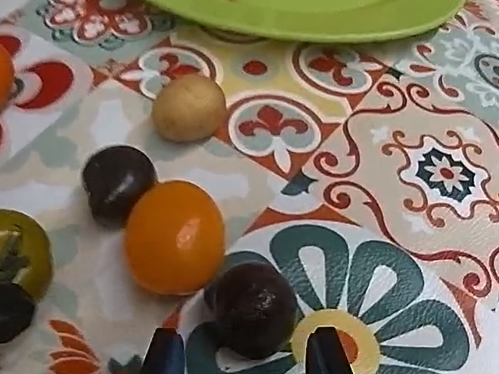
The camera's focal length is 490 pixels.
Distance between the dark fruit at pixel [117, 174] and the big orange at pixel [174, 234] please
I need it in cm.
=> 3.4 centimetres
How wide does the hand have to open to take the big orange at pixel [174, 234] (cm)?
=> 3.1 centimetres
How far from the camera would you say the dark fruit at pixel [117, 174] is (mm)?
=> 161 millimetres
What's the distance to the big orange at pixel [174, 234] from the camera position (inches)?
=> 5.7 inches
